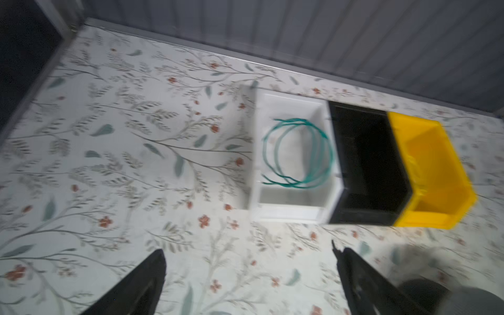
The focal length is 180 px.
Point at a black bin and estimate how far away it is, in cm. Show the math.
Position in the image: (377, 192)
Edge pixels: (370, 108), (370, 224)
Apparent span = 224 - 108 = 116 px
True span ~ 18.1 cm
Depth = focal length * true span / apparent span = 180 * 18.1 / 116 = 28.1 cm
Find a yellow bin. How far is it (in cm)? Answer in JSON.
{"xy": [443, 196], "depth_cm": 31.6}
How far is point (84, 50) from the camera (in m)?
0.33
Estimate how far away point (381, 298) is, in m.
0.07
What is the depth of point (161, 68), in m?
0.35
